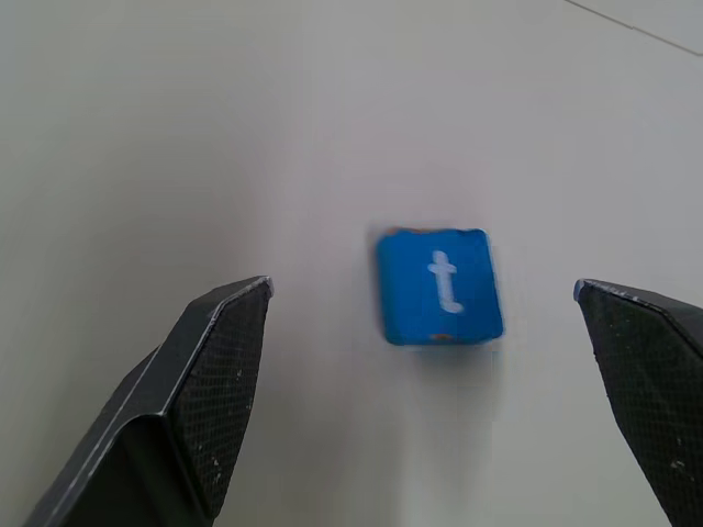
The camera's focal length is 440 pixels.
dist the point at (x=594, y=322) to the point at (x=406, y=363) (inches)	1.8
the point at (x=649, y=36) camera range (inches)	9.1
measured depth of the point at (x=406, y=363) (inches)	4.6
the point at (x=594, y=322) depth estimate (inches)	3.6
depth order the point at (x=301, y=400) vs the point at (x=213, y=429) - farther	point at (x=301, y=400)
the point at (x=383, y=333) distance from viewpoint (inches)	4.6
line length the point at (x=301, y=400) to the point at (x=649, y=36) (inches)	10.5
